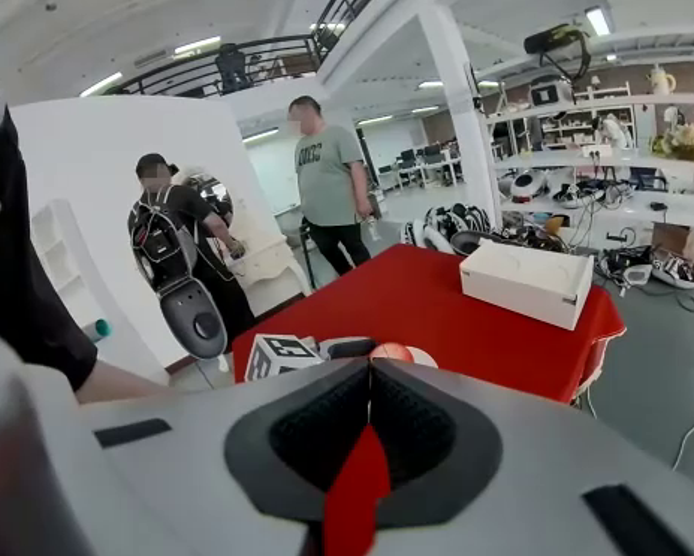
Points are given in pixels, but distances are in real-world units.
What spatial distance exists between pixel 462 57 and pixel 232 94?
3246 millimetres

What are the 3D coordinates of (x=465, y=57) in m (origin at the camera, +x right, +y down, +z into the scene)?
(1.017, -1.980, 1.301)

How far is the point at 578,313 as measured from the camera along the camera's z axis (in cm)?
26.7

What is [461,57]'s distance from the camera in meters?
1.291

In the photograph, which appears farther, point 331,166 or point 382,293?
point 331,166

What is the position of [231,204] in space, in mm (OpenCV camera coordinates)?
(-1058, -642, 1895)

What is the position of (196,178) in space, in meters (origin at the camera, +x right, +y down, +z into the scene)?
(-1.329, -0.821, 1.702)

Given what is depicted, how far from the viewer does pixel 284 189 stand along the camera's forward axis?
4695 mm

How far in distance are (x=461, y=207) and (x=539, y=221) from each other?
41.66 inches

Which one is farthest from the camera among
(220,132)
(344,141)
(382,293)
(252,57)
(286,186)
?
(286,186)

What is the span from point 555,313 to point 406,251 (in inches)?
21.65

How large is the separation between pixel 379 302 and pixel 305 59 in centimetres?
473.1

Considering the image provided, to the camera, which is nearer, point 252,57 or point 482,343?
point 482,343

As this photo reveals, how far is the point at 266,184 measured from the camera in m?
4.549

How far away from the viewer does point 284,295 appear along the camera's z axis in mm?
2232

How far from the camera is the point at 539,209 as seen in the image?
4.841ft

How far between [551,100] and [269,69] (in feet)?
13.761

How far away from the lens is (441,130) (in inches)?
213.99

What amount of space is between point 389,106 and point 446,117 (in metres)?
1.765

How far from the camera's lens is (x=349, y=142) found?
140.0 cm

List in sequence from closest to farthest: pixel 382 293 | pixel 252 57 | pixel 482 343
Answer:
1. pixel 482 343
2. pixel 382 293
3. pixel 252 57

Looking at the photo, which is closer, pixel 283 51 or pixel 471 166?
pixel 471 166

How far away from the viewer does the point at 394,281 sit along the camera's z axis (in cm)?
65.7
